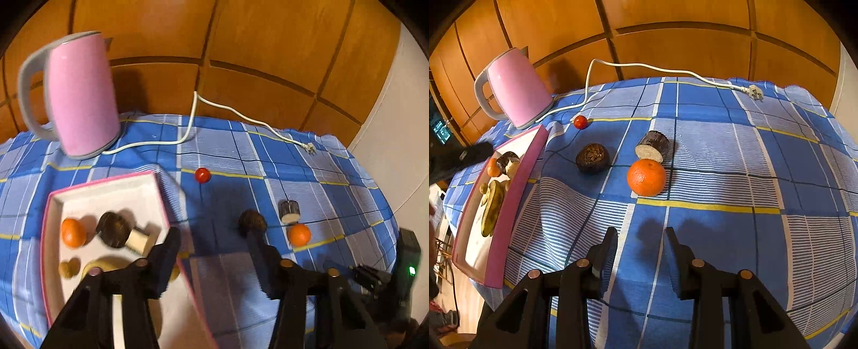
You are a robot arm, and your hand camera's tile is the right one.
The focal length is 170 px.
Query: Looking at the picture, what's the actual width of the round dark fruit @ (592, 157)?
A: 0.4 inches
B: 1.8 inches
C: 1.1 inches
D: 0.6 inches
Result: B
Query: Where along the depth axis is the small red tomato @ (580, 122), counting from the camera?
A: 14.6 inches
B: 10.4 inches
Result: B
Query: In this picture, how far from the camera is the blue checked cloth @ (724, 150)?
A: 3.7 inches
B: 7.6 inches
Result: B
